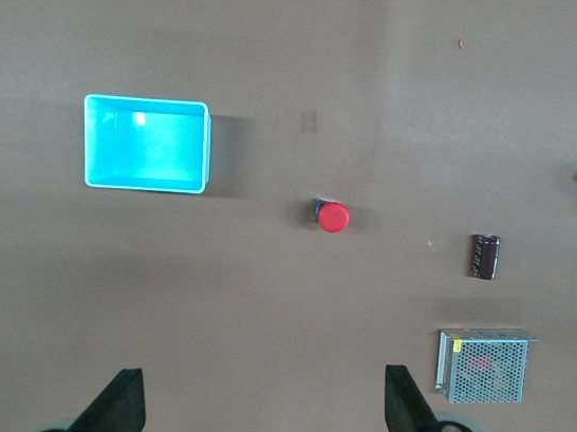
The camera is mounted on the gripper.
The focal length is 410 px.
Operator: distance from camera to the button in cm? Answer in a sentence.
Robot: It's roughly 50.6 cm from the lens.
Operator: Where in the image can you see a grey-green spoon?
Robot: I don't see a grey-green spoon.
